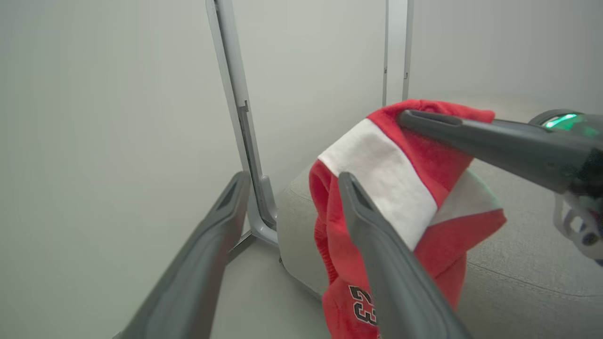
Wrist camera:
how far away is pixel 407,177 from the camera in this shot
4.8 in

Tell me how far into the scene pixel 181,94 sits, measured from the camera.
21.3 in

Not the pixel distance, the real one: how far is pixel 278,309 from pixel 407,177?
25.1 in

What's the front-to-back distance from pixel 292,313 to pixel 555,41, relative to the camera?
7.7 in

